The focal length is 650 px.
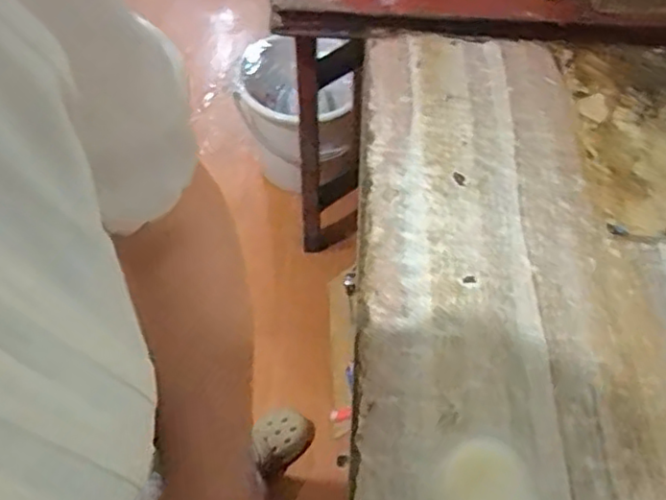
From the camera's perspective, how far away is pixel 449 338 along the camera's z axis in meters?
0.703

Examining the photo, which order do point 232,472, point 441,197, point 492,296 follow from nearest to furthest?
point 232,472 < point 492,296 < point 441,197

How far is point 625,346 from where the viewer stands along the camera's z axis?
2.279 ft

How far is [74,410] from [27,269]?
5.6 centimetres

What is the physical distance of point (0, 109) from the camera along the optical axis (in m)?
0.220

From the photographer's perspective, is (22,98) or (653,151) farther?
(653,151)

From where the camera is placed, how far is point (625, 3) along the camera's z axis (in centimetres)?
97.4

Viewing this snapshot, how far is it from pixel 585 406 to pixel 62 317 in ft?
1.798

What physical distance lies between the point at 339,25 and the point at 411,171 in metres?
0.494

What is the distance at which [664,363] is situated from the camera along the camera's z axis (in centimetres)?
68.2

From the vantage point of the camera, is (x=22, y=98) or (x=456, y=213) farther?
(x=456, y=213)

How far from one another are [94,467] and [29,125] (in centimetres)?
12.9

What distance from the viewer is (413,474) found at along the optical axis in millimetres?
620

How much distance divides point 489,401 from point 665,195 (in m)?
0.384

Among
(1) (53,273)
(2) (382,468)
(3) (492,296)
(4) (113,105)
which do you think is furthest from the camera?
(3) (492,296)

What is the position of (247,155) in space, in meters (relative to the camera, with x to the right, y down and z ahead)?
(-0.211, -0.240, 1.625)

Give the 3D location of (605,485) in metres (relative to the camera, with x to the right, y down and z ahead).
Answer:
(0.258, 0.219, 0.622)

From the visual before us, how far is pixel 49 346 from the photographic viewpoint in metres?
0.245

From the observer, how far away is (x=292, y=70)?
1.490m

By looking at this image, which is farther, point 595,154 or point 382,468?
point 595,154

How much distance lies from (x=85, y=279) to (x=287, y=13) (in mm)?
1078

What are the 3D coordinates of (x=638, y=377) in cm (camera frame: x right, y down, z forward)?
(32.1, 13.2, 67.4)

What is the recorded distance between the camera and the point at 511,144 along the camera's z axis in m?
0.867
